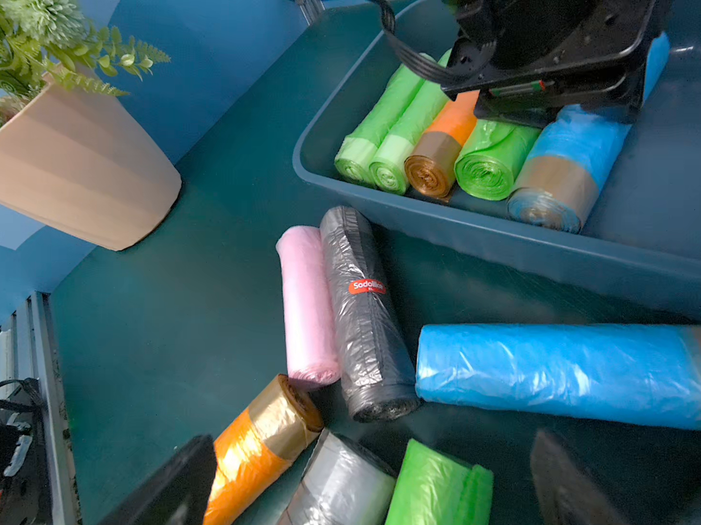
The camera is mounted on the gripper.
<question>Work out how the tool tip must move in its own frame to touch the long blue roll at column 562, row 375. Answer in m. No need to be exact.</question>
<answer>In the end effector's own frame, reaching the long blue roll at column 562, row 375 takes a move of 0.09 m to the right, 0.02 m down and 0.06 m forward.</answer>
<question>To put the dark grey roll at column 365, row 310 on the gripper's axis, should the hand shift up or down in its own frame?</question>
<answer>To aim directly at the dark grey roll at column 365, row 310, the end effector must shift, in its own frame, down.</answer>
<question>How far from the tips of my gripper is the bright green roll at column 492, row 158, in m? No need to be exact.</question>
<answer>0.20 m in a straight line.</answer>
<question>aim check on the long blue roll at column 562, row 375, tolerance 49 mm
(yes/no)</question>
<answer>No.</answer>
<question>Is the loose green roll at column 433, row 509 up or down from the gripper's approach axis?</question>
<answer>In gripper coordinates, pointing straight at the loose green roll at column 433, row 509 requires the gripper to move down.</answer>
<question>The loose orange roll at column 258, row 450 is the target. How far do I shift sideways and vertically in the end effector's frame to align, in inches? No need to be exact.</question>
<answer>It's 3 in to the left and 4 in down in the gripper's frame.</answer>
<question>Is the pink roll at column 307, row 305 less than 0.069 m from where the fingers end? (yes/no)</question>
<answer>No.</answer>
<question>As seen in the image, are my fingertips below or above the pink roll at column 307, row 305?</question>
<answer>In the image, the fingertips are below the pink roll at column 307, row 305.</answer>
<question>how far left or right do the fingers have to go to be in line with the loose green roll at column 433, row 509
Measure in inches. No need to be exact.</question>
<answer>1 in to the right or so.</answer>
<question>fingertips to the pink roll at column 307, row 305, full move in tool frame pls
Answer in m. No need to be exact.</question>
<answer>In the gripper frame, the offset from the fingertips to the pink roll at column 307, row 305 is 0.05 m to the left, 0.04 m down and 0.15 m forward.</answer>
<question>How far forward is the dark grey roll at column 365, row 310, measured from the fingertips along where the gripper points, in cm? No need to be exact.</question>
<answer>Still 12 cm.</answer>
